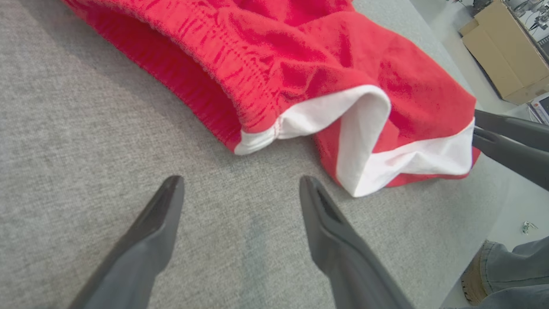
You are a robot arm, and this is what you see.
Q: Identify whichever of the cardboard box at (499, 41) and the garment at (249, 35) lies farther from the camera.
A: The cardboard box
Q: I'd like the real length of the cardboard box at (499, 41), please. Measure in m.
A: 0.677m
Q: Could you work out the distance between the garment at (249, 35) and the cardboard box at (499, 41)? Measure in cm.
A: 257.6cm
